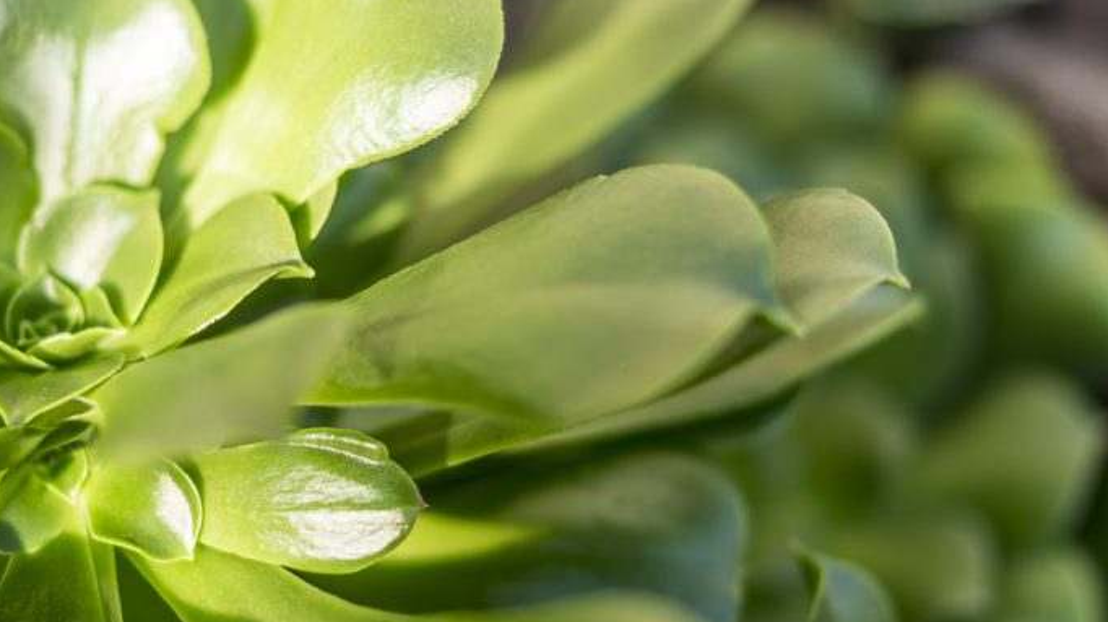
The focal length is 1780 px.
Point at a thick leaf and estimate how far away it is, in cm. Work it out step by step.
Location: (562, 301)
Edges: (314, 392), (766, 239)
Size in pixels = √((766 - 314)² + (392 - 239)²) = 477 px
Actual size ≈ 5.1 cm
Depth = focal length · actual size / size in pixels = 1780 · 5.1 / 477 = 19.0 cm
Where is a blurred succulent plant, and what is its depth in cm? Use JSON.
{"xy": [970, 405], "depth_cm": 39.6}
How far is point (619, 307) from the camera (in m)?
0.19
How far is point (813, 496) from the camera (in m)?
0.35
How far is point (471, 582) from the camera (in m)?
0.23
